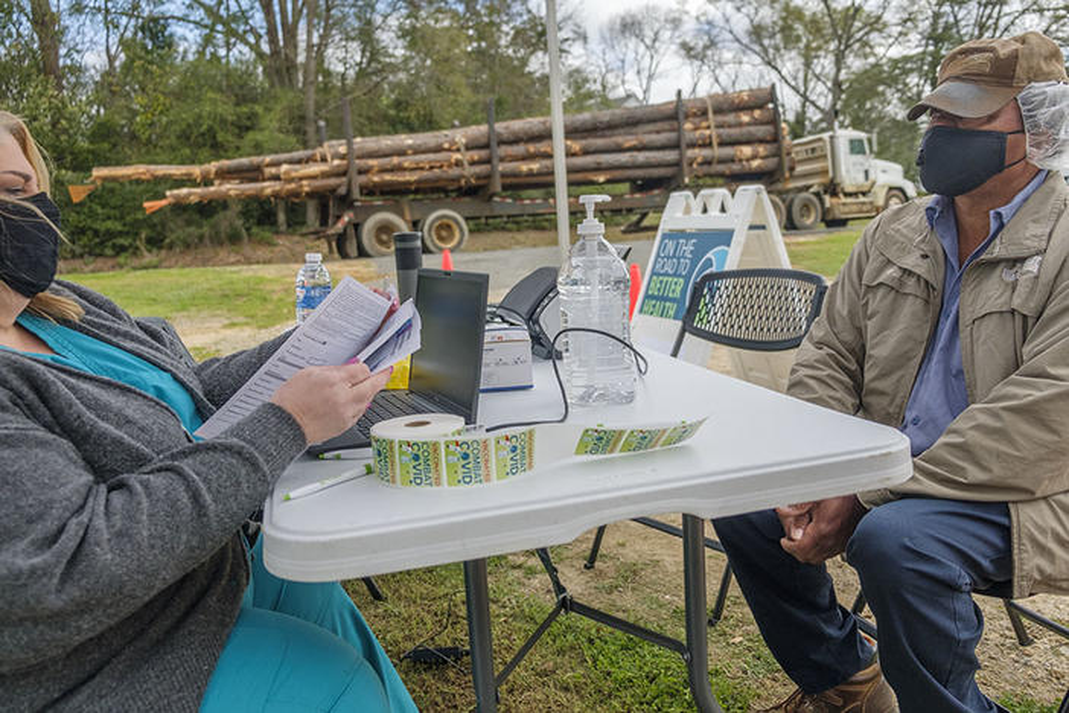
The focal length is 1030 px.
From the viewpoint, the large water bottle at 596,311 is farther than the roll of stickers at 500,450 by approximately 0.50 metres.
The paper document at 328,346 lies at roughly 1.09 metres from the camera.
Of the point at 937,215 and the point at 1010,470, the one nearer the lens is the point at 1010,470.
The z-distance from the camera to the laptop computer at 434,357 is 1.29 metres.
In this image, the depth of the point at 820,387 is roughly 1.50 metres.
